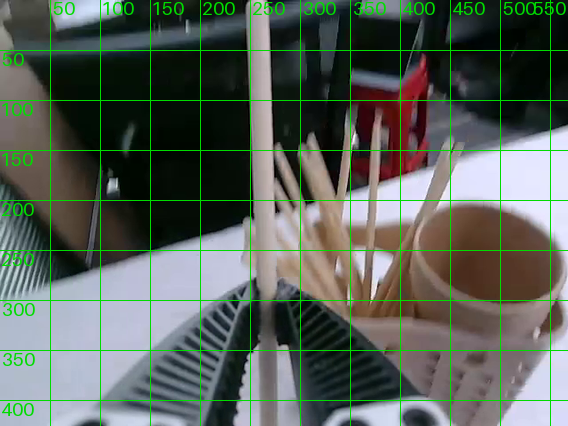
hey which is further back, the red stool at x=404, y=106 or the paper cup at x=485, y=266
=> The red stool.
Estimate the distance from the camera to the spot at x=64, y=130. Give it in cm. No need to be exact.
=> 113 centimeters.
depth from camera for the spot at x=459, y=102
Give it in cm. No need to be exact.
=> 187 centimeters.
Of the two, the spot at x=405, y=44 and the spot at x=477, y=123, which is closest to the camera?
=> The spot at x=405, y=44.
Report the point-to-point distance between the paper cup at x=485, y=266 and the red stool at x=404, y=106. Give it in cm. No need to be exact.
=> 115 centimeters.
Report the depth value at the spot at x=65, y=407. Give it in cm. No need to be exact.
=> 37 centimeters.
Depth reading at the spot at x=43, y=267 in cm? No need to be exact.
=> 99 centimeters.
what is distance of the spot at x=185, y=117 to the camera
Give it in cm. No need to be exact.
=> 60 centimeters.
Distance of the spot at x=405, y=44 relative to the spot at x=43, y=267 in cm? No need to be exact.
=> 122 centimeters.
